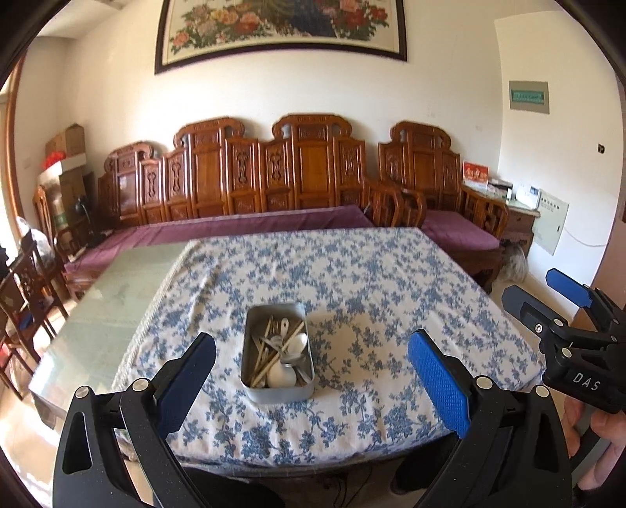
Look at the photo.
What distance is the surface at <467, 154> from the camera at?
154.3 cm
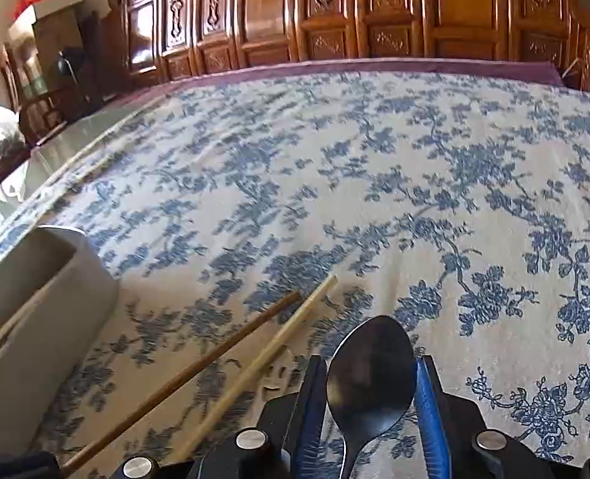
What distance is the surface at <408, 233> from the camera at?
24.9 cm
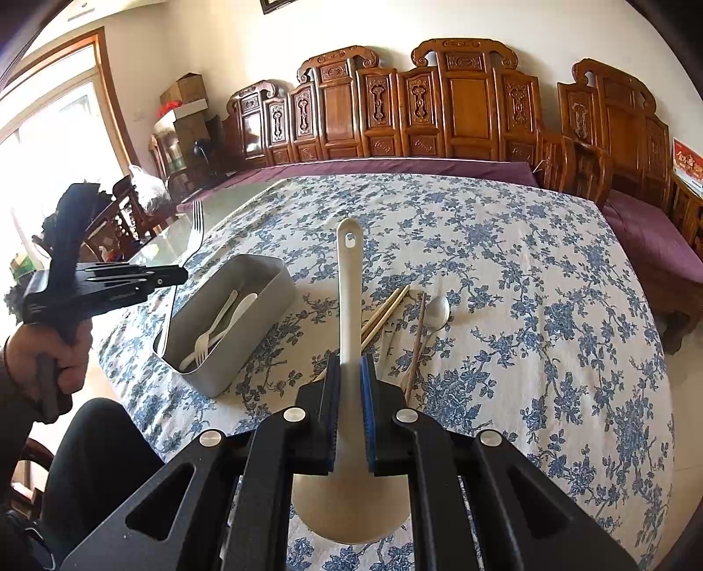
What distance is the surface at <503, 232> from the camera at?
41.6 cm
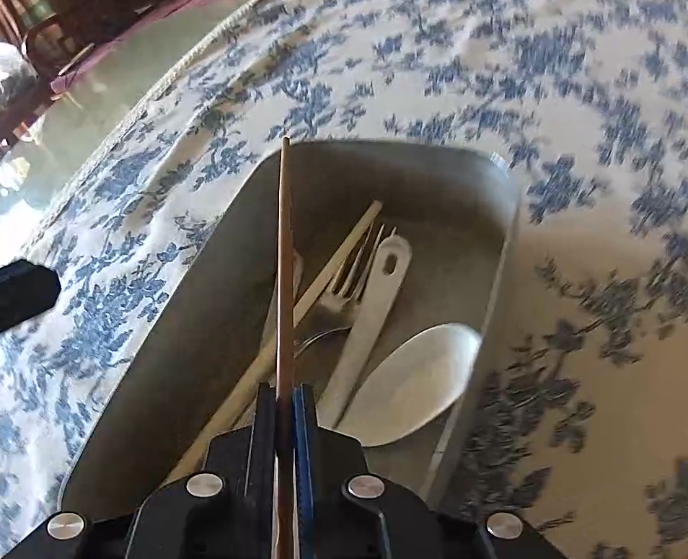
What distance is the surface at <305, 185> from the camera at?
22.4 cm
